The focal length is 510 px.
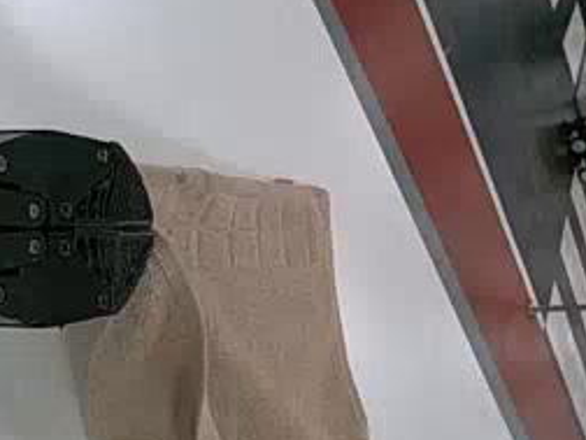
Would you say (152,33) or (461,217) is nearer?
(152,33)

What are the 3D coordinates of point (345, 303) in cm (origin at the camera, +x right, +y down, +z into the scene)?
(5.0, 8.0, 47.8)

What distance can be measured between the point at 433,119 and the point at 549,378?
2179 mm

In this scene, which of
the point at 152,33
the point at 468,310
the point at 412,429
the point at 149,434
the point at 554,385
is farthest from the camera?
the point at 554,385

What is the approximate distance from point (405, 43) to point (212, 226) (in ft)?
8.063

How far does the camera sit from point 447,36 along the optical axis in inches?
118.33

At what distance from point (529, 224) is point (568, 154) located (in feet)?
6.298

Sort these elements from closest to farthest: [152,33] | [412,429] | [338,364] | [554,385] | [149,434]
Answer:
[149,434]
[152,33]
[338,364]
[412,429]
[554,385]

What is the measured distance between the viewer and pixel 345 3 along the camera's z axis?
7.098ft

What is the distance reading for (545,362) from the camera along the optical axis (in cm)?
351.2

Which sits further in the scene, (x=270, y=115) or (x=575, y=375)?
(x=575, y=375)

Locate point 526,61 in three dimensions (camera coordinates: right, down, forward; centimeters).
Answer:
(207.4, -140.4, 435.9)

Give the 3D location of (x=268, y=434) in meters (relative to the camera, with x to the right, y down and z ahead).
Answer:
(-0.017, 0.155, 0.362)

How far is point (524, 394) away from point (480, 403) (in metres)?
2.849

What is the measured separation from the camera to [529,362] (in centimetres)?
323.6

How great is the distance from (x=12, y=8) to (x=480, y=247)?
2903mm

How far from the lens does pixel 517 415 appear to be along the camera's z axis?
9.678 feet

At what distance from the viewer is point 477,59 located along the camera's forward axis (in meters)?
3.364

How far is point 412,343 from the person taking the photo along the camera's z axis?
0.559 m

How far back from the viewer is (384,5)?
2.454 metres

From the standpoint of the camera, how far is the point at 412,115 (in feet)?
8.178

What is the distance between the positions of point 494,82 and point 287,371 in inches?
143.76

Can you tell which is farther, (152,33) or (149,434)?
(152,33)
